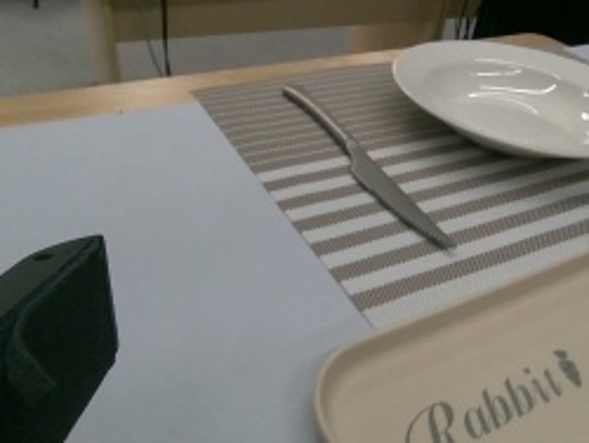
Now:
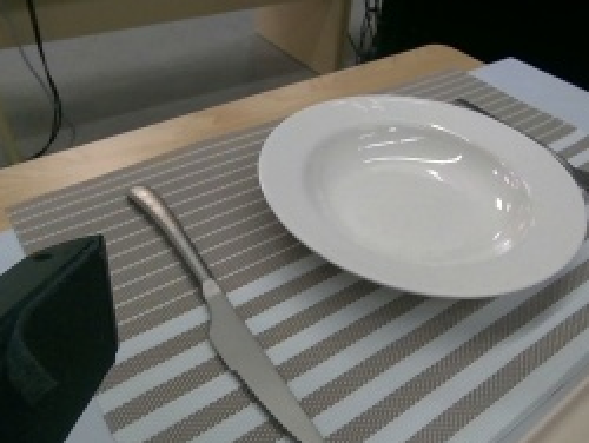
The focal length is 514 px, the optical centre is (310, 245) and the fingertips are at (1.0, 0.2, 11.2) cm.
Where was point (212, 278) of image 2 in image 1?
[353, 140]
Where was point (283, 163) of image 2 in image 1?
[413, 69]
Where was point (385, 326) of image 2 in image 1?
[491, 184]
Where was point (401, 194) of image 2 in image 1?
[502, 111]
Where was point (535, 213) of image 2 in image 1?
out of view
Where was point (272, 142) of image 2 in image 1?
[402, 57]
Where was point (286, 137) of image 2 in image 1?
[412, 57]
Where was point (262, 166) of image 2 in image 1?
[395, 70]
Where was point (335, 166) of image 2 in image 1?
[449, 85]
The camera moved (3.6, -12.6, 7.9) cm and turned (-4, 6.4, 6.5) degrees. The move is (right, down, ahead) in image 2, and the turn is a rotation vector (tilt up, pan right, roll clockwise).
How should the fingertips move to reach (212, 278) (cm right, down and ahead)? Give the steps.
Same point in image 1: (353, 140)
Lens distortion: small
Without the rotation = (353, 140) rotated by (4, -6.4, -6.5) degrees = (281, 101)
Shift in y = 101 - 278 = -177 px
Pixels from centre = 101 - 245 = -144 px
Depth = (focal length × move down - pixels from centre × move ahead) / shift = (514 × (-12.6) - (-144) × 7.9) / (-177) = (-6476.4 - (-1137.6)) / (-177) = -5338.8 / (-177) = 30.2 cm
Right of the camera = (x - centre x) × depth / focal length = (212 - 310) × 30.2 / 514 = -5.8 cm
Down from the camera = (y - centre y) × depth / focal length = (278 - 245) × 30.2 / 514 = 1.9 cm
Offset = (right, down, depth) - fingertips = (-5.8, 1.9, 30.2) - (1.0, 0.2, 11.2) = (-6.8, 1.7, 19.0) cm
Between the fingers? no
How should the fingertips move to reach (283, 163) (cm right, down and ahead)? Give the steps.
Same point in image 1: (413, 69)
Lens distortion: small
Without the rotation = (413, 69) rotated by (4, -6.4, -6.5) degrees = (334, 23)
Shift in y = 23 - 163 = -140 px
Pixels from centre = 23 - 245 = -222 px
Depth = (focal length × move down - pixels from centre × move ahead) / shift = (514 × (-12.6) - (-222) × 7.9) / (-140) = (-6476.4 - (-1753.8)) / (-140) = -4722.6 / (-140) = 33.7 cm
Right of the camera = (x - centre x) × depth / focal length = (283 - 310) × 33.7 / 514 = -1.8 cm
Down from the camera = (y - centre y) × depth / focal length = (163 - 245) × 33.7 / 514 = -5.4 cm
Offset = (right, down, depth) - fingertips = (-1.8, -5.4, 33.7) - (1.0, 0.2, 11.2) = (-2.8, -5.6, 22.5) cm
Between the fingers? no
